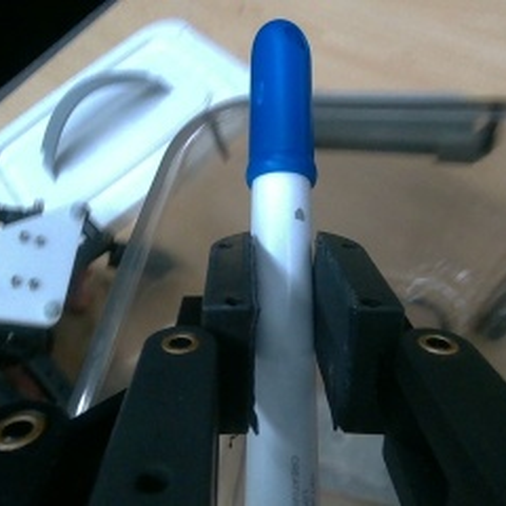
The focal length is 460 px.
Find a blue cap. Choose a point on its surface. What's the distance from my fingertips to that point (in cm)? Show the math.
Where the fingertips would meet: pixel (273, 279), depth ≈ 11.2 cm
Blue cap: pixel (279, 148), depth ≈ 11.5 cm
Ahead = object depth − fingertip depth = 11.5 − 11.2 = 0.3 cm
Right of the fingertips ≈ 0.2 cm
Down from the fingertips ≈ -3.3 cm
Straight-line distance = √(ahead² + right² + down²) = √(0.3² + 0.2² + (-3.3)²) = 3.3 cm
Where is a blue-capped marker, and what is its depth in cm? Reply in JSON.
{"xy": [283, 454], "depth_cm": 8.8}
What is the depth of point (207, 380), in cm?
6.5
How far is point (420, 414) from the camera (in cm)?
6.2
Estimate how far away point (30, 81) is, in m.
0.457
